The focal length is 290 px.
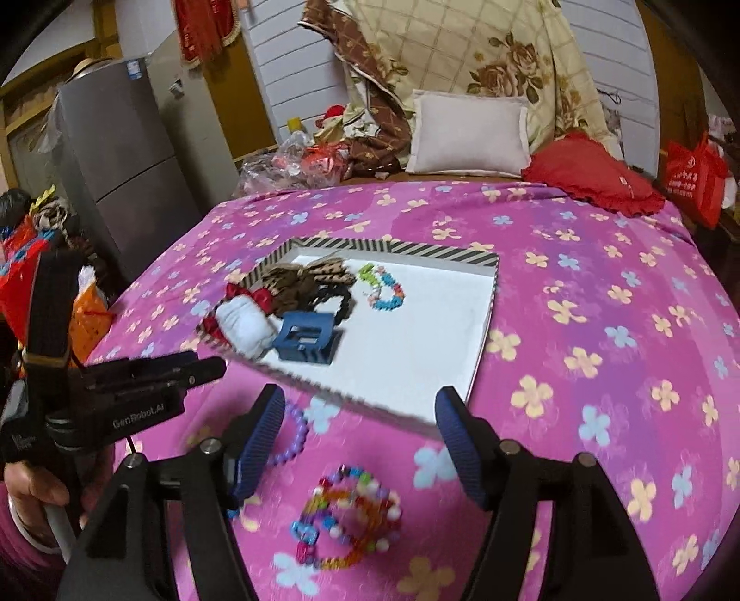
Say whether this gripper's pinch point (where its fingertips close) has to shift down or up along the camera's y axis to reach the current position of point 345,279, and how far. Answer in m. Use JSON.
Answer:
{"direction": "up", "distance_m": 0.084}

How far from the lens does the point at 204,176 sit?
58.58 inches

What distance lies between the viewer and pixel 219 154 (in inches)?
52.75

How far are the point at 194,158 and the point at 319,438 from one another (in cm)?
193.1

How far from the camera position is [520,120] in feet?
2.185

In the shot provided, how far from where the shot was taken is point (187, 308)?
45.2 cm

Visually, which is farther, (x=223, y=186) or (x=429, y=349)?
(x=223, y=186)

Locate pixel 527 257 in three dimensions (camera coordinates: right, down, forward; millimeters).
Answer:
(244, -85, 345)

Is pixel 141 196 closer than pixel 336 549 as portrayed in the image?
No

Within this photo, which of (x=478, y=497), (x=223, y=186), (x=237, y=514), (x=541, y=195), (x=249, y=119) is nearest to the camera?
(x=478, y=497)

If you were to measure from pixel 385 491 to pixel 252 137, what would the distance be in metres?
1.558

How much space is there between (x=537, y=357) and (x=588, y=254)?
0.796ft

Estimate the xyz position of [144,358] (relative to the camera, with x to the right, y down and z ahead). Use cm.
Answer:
(-17.2, 3.4, 18.0)

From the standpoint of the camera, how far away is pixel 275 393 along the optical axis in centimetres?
10.6

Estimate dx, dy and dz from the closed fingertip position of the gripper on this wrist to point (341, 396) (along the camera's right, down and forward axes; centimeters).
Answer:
(-1.4, 2.8, 9.0)

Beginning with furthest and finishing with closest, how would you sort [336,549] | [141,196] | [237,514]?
[141,196] → [237,514] → [336,549]

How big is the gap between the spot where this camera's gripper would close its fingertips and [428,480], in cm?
11.4

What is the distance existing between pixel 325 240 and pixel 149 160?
1334 millimetres

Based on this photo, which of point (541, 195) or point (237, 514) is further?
point (541, 195)

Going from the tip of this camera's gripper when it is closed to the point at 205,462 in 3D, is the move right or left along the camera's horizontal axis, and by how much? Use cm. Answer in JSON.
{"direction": "left", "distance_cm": 4.5}

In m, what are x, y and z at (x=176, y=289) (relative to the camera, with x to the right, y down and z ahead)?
(-0.389, -0.058, 0.522)

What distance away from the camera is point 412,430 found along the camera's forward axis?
0.678ft

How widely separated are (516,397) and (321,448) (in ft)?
0.575

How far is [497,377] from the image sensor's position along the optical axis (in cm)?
23.1

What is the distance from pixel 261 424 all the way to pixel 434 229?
0.442 m

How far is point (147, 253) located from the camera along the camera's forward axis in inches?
44.13

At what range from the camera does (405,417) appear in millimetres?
192
